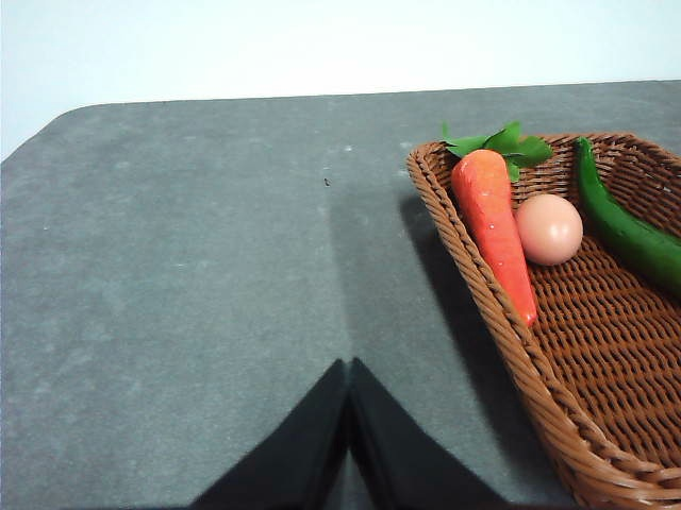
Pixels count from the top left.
Operator: The carrot at (495, 227) from the basket at (500, 320), distance, in inches? Round it.
Robot: About 4 inches
Operator: Let me know whether the egg exceeds 3 inches in width. Yes or no?
Robot: No
Operator: Need depth of the carrot from the camera. Answer in inches. Round it.
Robot: About 12 inches
Operator: What's the z-distance of the egg from the camera, in inches? Round it.
Robot: About 12 inches
Operator: Identify the one closer to the camera: the basket or the green vegetable.
Robot: The basket
